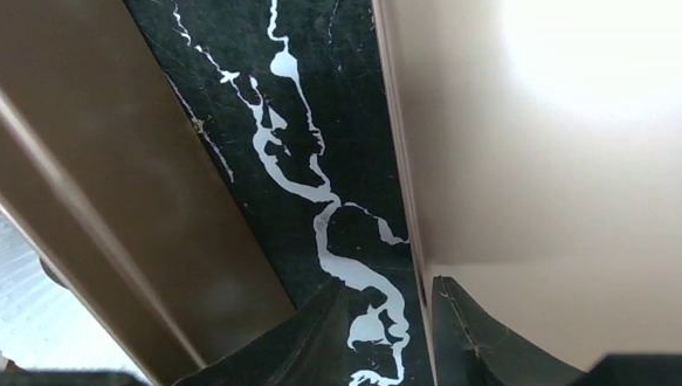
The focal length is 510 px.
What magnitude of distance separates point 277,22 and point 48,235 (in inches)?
2.70

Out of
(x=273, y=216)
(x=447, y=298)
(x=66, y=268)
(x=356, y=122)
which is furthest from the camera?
(x=273, y=216)

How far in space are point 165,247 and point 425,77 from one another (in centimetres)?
7.3

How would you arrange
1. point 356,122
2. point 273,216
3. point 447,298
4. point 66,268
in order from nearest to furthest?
point 66,268 < point 447,298 < point 356,122 < point 273,216

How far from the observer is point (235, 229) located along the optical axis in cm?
15.4

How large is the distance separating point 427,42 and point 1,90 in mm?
83

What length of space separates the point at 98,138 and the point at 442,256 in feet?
0.324

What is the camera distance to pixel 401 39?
0.120 metres

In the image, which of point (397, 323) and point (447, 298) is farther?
point (397, 323)

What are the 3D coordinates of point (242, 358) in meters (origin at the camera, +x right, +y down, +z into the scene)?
(-0.017, 0.028, 0.088)

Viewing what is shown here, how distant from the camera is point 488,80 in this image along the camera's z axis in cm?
12.1

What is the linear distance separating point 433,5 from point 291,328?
3.02 inches

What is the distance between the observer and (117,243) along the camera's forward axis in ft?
0.349

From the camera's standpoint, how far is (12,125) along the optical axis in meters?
0.091

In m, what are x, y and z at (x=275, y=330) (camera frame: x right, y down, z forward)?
(-0.013, 0.028, 0.103)

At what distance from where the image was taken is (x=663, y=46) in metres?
0.111

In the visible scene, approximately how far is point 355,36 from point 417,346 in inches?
4.45

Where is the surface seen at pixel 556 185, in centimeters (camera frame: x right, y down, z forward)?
(6.0, -0.2, 13.6)

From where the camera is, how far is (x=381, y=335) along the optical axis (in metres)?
0.181

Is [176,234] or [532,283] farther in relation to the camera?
[532,283]

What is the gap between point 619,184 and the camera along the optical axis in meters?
0.133

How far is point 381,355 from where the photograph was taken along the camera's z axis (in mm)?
187

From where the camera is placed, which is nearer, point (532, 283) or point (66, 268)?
point (66, 268)
